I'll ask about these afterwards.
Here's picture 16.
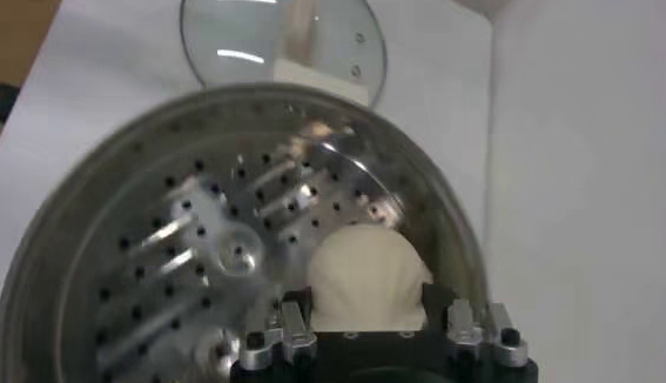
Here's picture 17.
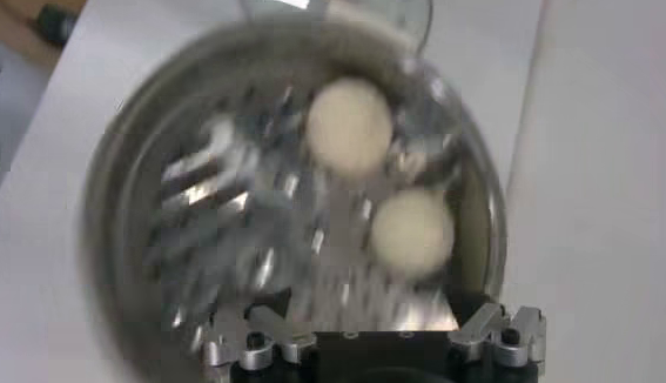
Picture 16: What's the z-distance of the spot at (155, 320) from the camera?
27.5 centimeters
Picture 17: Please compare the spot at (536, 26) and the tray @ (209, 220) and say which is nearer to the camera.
The tray @ (209, 220)
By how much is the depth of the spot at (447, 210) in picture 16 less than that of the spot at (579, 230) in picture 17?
16.3 centimeters
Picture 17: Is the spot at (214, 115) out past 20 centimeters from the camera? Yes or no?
Yes
